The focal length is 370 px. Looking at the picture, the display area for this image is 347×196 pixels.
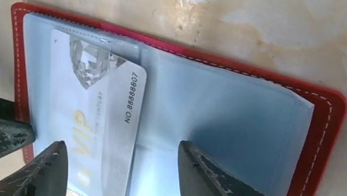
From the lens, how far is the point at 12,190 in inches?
3.44

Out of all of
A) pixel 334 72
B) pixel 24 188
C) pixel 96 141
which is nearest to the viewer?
pixel 24 188

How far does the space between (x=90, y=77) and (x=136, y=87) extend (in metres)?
0.03

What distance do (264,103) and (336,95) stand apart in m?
0.02

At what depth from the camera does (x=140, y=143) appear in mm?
164

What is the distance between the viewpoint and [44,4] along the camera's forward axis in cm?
18.0

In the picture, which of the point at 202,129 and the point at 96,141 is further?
the point at 96,141

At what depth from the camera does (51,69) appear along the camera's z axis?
176 millimetres

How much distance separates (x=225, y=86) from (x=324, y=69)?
3.3 centimetres

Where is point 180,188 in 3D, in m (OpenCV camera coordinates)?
(0.002, 0.039, 0.161)

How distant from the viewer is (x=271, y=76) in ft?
0.42

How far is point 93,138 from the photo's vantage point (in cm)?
17.6

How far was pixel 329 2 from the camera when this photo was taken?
112 mm

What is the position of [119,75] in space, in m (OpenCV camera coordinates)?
(-0.023, -0.010, 0.155)

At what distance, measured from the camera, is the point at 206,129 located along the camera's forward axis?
14.5 cm

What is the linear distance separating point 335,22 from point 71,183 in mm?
154

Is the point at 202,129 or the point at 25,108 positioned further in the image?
the point at 25,108

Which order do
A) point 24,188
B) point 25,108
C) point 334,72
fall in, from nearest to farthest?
point 24,188, point 334,72, point 25,108

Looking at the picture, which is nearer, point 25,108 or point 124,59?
point 124,59

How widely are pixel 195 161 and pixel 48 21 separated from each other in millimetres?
102

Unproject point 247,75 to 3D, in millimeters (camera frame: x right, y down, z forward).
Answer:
(26, -8, 132)

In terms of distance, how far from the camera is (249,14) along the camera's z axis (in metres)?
0.12
